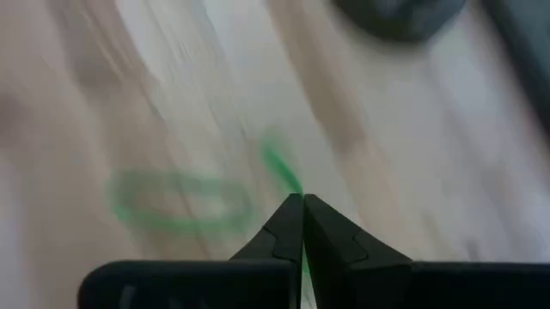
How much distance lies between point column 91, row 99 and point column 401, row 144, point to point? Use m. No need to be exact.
0.20 m
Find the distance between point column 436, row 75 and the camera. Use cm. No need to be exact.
23 cm
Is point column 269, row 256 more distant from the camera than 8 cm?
no
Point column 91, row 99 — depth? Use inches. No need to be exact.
6 in
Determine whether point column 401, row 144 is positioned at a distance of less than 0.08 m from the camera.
no
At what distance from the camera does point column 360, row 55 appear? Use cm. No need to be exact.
21 cm
